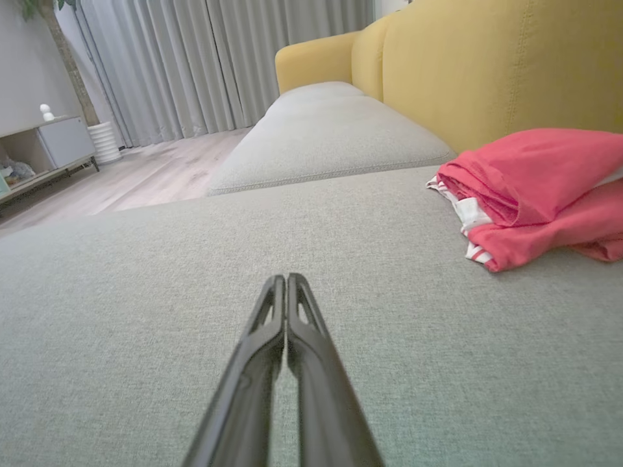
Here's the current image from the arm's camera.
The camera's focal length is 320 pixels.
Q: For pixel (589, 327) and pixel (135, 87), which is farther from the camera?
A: Pixel (135, 87).
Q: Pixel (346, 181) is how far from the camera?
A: Approx. 45.6 cm.
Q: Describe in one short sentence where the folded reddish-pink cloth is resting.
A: The folded cloth is on the grey seat of the sofa.
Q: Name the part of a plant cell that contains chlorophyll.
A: The chloroplast
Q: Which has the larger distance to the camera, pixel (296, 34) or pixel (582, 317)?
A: Pixel (296, 34).
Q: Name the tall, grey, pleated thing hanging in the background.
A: A curtain
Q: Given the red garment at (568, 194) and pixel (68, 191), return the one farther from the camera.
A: Pixel (68, 191).
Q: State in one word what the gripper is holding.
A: Nothing
